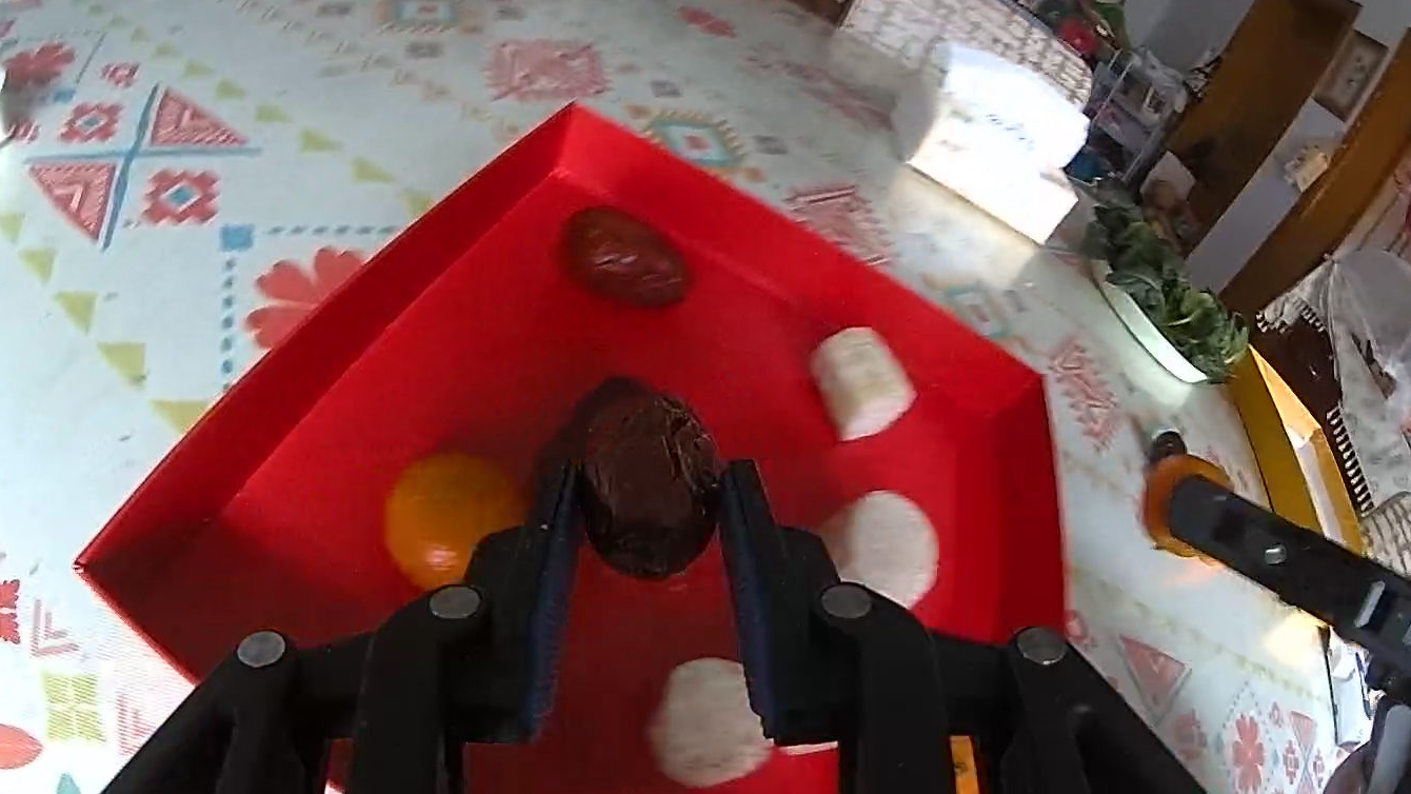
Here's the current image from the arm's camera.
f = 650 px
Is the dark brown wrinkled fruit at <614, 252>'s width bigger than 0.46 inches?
Yes
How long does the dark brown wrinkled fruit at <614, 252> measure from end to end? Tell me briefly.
Estimated 1.8 inches.
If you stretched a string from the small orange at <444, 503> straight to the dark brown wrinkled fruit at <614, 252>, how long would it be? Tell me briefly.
Roughly 4.2 inches.
